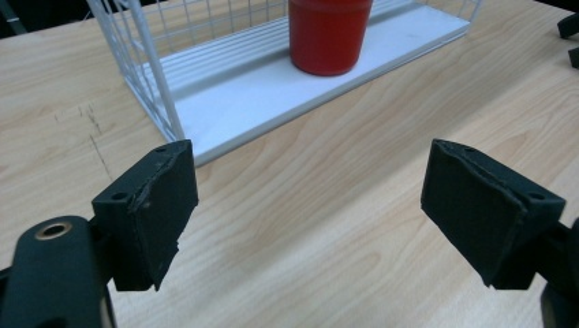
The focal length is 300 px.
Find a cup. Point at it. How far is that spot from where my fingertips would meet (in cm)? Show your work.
Where the fingertips would meet: pixel (316, 169), depth ≈ 11.2 cm
Cup: pixel (328, 34), depth ≈ 27.8 cm
Forward = object depth − fingertip depth = 27.8 − 11.2 = 16.6 cm
Right of the fingertips ≈ 2.7 cm
Down from the fingertips ≈ -12.4 cm
Straight-line distance = √(forward² + right² + down²) = √(16.6² + 2.7² + (-12.4)²) = 20.9 cm
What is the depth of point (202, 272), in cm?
19.1
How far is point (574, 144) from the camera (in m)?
0.266
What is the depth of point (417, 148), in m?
0.259
